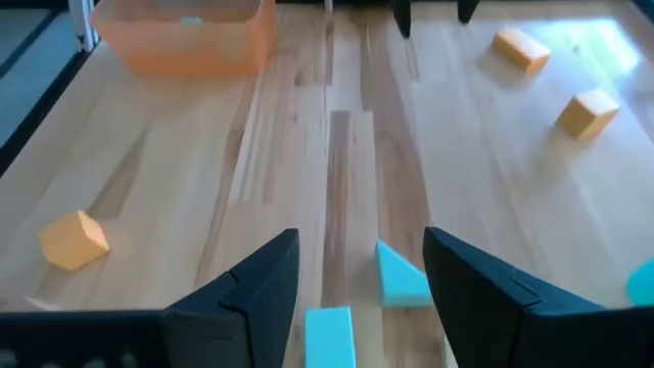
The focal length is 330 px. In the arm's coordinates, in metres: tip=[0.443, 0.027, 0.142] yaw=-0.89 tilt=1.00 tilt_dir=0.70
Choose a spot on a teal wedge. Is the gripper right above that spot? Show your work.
Teal wedge: pixel (401, 276)
Going straight down, the gripper lands at: (357, 340)
Offset right in the picture ≈ 0.030 m
Offset up in the picture ≈ 0.034 m
Picture right, in the arm's axes = (cos(yaw), sin(yaw)) = (cos(-0.89), sin(-0.89)) = (0.629, -0.777)
Picture up, in the arm's axes = (-sin(yaw), cos(yaw)) = (0.777, 0.629)
Move = offset right * picture right + offset up * picture up = 0.030 * (0.629, -0.777) + 0.034 * (0.777, 0.629) = (0.045, -0.002) m
Goal = tip + move = (0.443, 0.027) + (0.045, -0.002) = (0.488, 0.025) m
Distance to move = sqrt(0.045^2 + (-0.002)^2) = 0.045 m
Lined up (within 0.02 m)? 0.045 >= 0.02, so no
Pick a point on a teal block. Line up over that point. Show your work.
Teal block: pixel (329, 335)
Going straight down, the gripper lands at: (357, 340)
Offset right in the picture ≈ -0.018 m
Offset up in the picture ≈ -0.003 m
Picture right, in the arm's axes = (cos(yaw), sin(yaw)) = (cos(-0.89), sin(-0.89)) = (0.629, -0.777)
Picture up, in the arm's axes = (-sin(yaw), cos(yaw)) = (0.777, 0.629)
Move = offset right * picture right + offset up * picture up = -0.018 * (0.629, -0.777) + (-0.003) * (0.777, 0.629) = (-0.014, 0.012) m
Goal = tip + move = (0.443, 0.027) + (-0.014, 0.012) = (0.429, 0.039) m
Distance to move = sqrt((-0.014)^2 + 0.012^2) = 0.018 m
Already lined up (within 0.02 m)? 0.018 < 0.02, so yes
